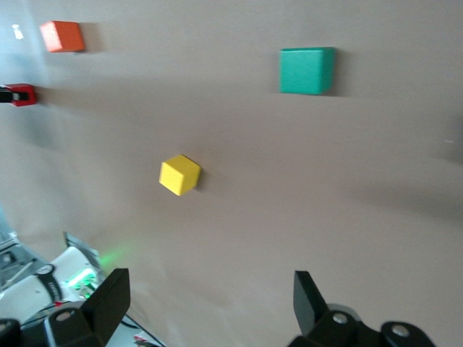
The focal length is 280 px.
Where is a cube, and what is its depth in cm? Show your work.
Location: (306, 68)
Edges: (280, 70), (333, 70)
Size in the image = 333 - 280 = 53 px
True size ≈ 6.3 cm
Depth = focal length · true size / size in the image = 280 · 6.3 / 53 = 33.3 cm
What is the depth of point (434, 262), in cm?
35.9
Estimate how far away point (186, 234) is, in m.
0.620
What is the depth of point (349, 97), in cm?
34.3
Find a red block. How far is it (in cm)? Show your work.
Location: (61, 35)
Edges: (61, 22), (63, 51)
Size in the image = √((63 - 61)² + (51 - 22)²) = 29 px
True size ≈ 5.4 cm
Depth = focal length · true size / size in the image = 280 · 5.4 / 29 = 52.1 cm
